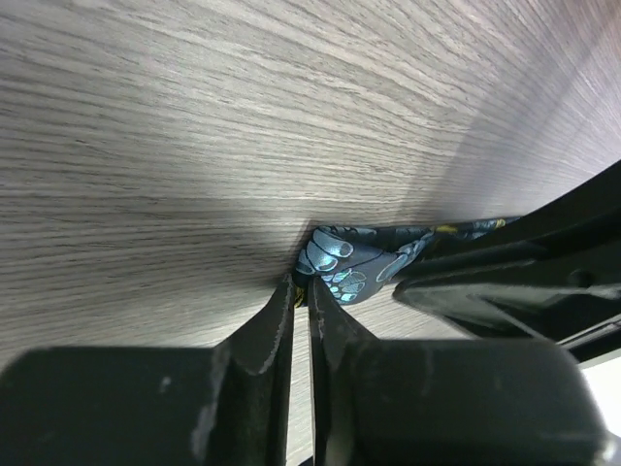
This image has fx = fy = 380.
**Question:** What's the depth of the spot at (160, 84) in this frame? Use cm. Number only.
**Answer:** 8.0

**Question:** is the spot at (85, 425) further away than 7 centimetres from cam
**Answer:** No.

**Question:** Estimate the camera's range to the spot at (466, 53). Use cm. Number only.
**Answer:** 14.7

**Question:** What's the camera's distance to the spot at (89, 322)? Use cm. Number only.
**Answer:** 10.1

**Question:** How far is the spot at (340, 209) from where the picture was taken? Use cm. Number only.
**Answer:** 14.8

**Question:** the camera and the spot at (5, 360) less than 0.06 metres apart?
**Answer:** No.

